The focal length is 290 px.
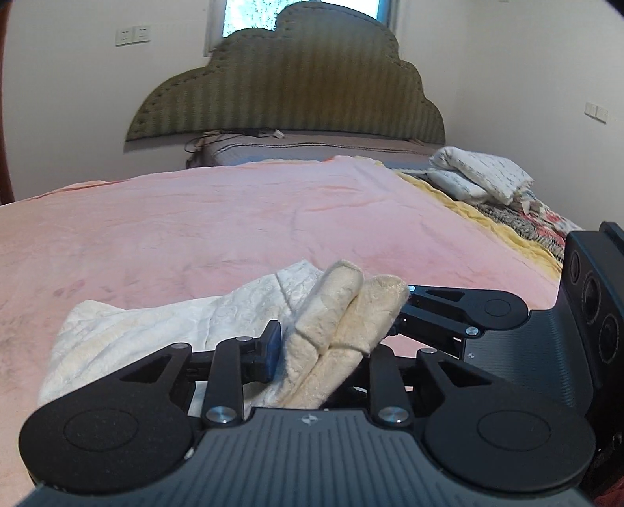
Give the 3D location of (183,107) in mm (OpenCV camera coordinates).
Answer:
(-593, -687, 1163)

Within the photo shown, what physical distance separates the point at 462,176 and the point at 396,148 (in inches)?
28.93

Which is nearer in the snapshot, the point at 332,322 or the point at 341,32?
the point at 332,322

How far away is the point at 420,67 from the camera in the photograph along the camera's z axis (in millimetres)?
1584

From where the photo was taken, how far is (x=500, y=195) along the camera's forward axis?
811mm

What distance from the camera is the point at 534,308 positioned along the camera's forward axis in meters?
0.373

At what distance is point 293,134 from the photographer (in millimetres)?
1483

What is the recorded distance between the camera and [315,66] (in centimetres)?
132.9

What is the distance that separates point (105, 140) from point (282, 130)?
910mm

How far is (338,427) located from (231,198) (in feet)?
1.793

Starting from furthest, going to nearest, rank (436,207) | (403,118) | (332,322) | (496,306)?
(403,118) → (436,207) → (496,306) → (332,322)

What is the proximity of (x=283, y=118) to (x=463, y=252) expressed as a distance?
1.232 meters

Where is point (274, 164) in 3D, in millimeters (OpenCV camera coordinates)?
(-98, -235, 755)

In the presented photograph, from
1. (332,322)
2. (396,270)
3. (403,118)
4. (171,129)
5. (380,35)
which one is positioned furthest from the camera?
(403,118)

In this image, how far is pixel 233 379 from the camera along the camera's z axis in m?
0.075

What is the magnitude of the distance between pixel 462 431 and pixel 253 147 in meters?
1.161

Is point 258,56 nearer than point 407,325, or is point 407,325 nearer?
point 407,325

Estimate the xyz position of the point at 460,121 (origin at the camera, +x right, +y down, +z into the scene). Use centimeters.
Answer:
(110.7, -98.8, 184.3)

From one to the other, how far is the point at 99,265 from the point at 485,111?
2230 millimetres

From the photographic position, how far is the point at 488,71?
1.489m

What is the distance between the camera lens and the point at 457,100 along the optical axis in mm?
1806

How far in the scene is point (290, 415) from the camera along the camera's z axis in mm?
62
